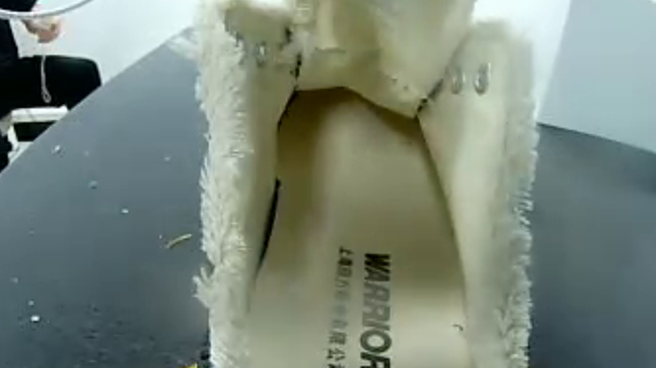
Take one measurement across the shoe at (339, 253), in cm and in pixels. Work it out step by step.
Physical size ≈ 7.3 cm
Endpoints: (206, 254), (528, 253)
Size in the image = √((528 − 206)² + (254 − 253)²) = 322 px
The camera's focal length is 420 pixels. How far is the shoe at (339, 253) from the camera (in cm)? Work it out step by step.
Depth = focal length × physical size / size in the image = 420 × 7.3 / 322 = 9.5 cm
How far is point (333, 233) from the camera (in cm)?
13.3
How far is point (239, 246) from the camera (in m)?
0.09
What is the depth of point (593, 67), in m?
0.29
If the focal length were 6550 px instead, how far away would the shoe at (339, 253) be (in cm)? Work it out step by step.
Depth = focal length × physical size / size in the image = 6550 × 7.3 / 322 = 148.5 cm
